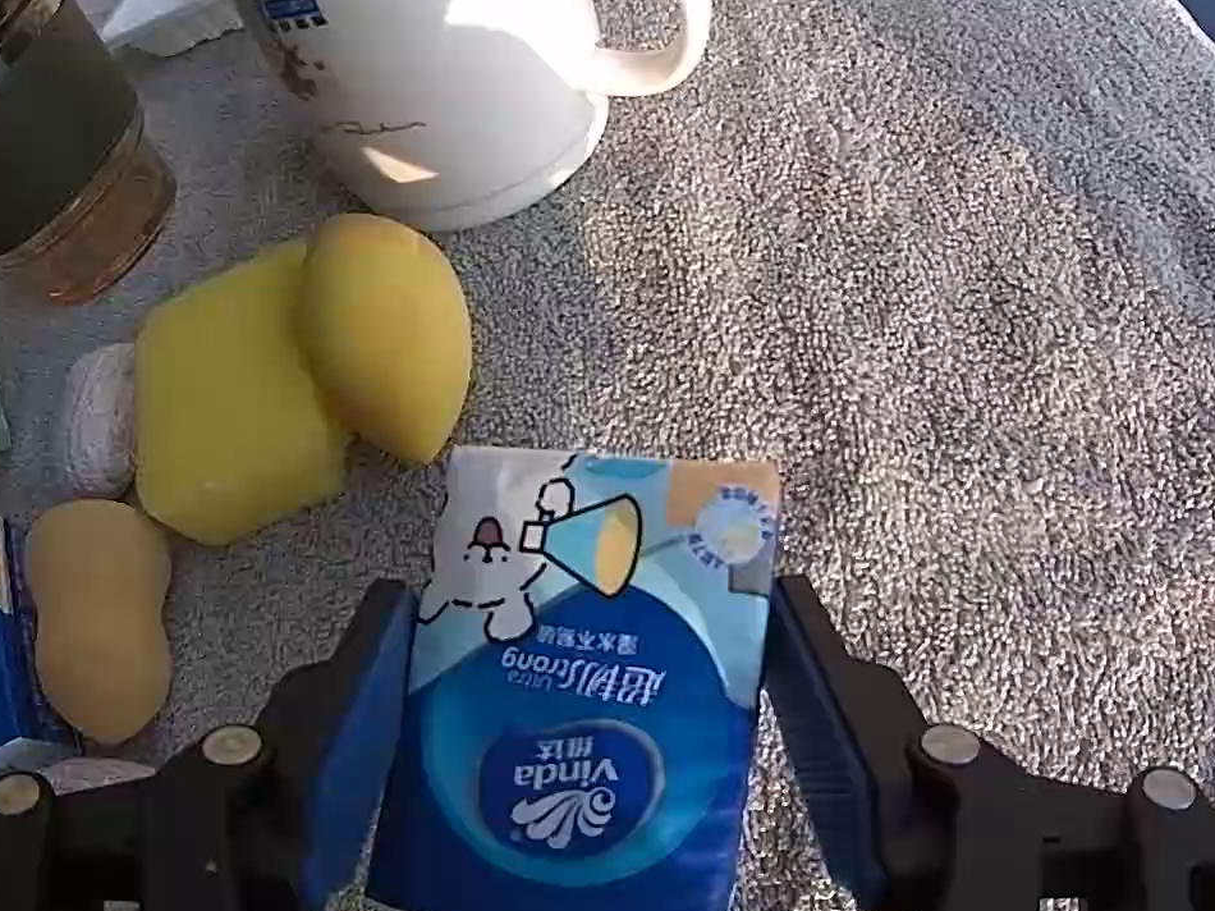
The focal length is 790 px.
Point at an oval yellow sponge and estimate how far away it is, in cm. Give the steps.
Position in the image: (388, 334)
Edge pixels: (386, 218), (386, 452)
Apparent size = 452 - 218 = 234 px
True size ≈ 5.3 cm
Depth = focal length · true size / apparent size = 790 · 5.3 / 234 = 17.9 cm
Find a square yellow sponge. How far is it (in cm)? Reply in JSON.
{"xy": [234, 404], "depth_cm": 17.1}
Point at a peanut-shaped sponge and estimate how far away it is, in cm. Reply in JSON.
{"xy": [100, 616], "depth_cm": 14.8}
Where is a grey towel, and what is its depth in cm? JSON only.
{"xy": [1034, 277], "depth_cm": 16.7}
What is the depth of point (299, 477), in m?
0.167
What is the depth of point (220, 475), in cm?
16.3
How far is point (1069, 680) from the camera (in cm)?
12.5
